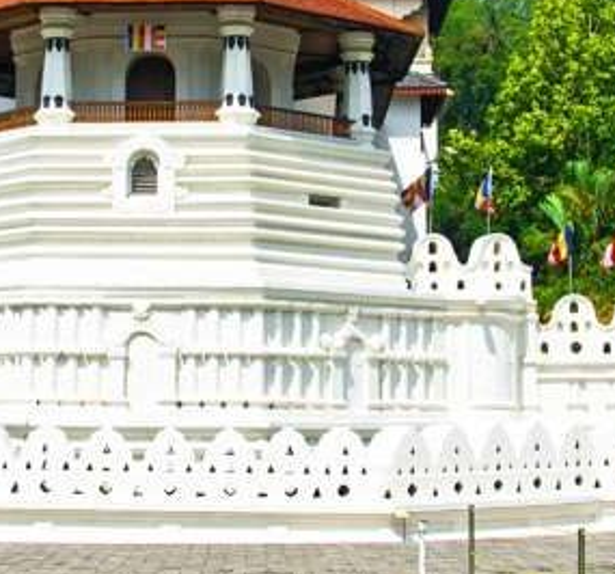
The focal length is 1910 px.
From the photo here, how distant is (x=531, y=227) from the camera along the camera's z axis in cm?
4911

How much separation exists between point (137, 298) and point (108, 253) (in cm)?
186

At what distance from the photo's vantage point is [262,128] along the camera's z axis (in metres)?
31.5

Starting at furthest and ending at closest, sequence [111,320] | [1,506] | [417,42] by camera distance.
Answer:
1. [417,42]
2. [111,320]
3. [1,506]

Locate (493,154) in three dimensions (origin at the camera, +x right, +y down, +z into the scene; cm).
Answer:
(486, -349, 5053)

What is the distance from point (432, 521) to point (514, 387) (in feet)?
30.2

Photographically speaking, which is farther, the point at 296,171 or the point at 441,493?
the point at 296,171

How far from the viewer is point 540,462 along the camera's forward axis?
24807mm

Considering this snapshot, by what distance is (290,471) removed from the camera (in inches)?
904

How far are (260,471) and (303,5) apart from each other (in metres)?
11.1

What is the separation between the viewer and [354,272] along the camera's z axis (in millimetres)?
31995

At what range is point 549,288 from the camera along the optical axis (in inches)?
1849

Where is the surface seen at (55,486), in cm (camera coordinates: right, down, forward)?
(-303, 239, 2296)

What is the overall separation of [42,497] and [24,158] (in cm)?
965

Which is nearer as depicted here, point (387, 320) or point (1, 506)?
point (1, 506)

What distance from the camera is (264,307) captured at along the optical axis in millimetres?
29269

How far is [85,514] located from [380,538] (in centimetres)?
349

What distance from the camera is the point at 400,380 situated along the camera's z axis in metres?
30.9

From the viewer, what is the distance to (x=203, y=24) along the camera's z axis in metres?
32.2

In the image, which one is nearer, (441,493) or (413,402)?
(441,493)

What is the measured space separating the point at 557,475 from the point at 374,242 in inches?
334

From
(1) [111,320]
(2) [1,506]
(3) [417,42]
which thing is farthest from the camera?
(3) [417,42]

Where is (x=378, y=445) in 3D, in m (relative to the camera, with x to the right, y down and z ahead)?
(0.84, 1.89, 23.04)
